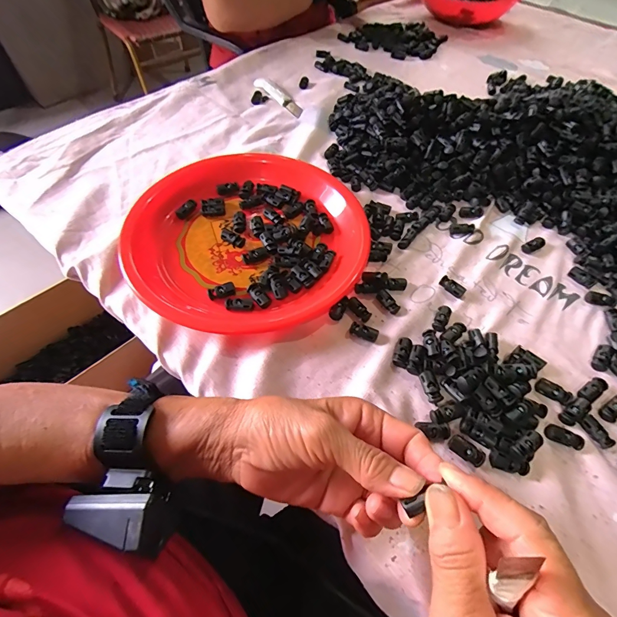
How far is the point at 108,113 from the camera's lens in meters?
0.521

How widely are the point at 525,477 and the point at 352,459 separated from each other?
17.6cm

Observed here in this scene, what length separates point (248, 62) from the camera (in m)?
0.614

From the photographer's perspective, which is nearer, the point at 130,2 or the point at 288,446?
the point at 288,446

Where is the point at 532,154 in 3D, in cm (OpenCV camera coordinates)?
(28.0, -19.2, 44.2)

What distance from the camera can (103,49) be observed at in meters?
1.292

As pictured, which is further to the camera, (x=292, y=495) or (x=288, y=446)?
(x=292, y=495)

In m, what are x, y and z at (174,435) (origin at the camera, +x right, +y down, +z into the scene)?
(-0.086, 0.082, 0.228)

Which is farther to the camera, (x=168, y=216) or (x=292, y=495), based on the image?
(x=168, y=216)

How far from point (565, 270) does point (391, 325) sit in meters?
0.220

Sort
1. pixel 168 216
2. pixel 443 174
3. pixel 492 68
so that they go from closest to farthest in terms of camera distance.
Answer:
pixel 168 216 → pixel 443 174 → pixel 492 68

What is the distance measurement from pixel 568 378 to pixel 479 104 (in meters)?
0.361

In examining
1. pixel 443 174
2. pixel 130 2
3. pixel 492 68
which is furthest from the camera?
pixel 130 2

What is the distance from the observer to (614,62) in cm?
67.0

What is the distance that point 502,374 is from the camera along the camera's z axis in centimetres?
30.7

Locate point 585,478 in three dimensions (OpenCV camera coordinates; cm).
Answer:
(22.2, 13.6, 28.3)

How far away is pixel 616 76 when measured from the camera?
64.2 cm

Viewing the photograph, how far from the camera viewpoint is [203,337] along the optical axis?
33.3 cm

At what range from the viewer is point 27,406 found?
9.26 inches

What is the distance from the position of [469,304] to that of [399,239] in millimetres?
106

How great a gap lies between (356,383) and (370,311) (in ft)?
0.263

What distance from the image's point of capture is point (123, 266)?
35.3 cm

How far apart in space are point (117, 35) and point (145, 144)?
3.822ft
